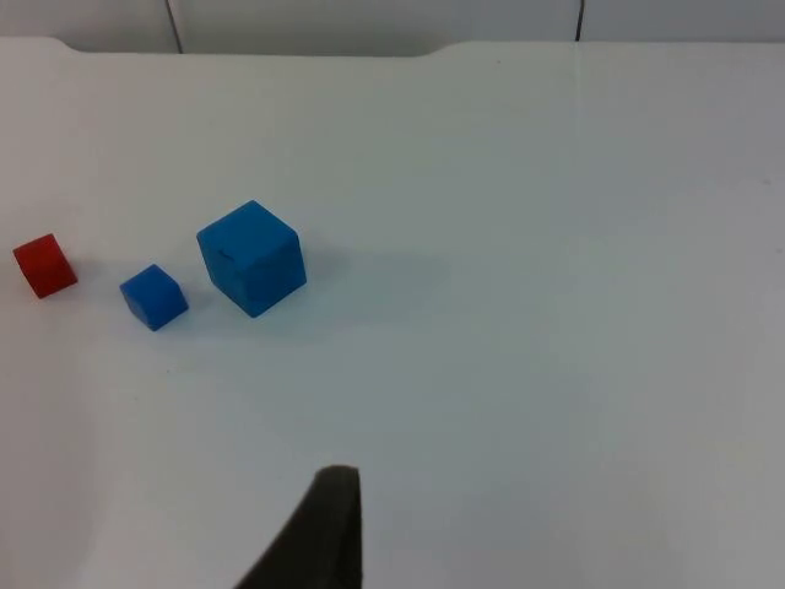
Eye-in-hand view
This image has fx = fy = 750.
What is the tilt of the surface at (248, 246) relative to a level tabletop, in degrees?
1 deg

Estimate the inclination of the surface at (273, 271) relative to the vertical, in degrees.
2 deg

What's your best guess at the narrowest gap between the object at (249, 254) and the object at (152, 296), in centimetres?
2.1 cm

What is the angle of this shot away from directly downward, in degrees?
43 deg

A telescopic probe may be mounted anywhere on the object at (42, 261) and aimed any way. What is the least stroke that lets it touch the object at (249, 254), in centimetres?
9.9 cm

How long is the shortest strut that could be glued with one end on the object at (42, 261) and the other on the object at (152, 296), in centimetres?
5.7 cm

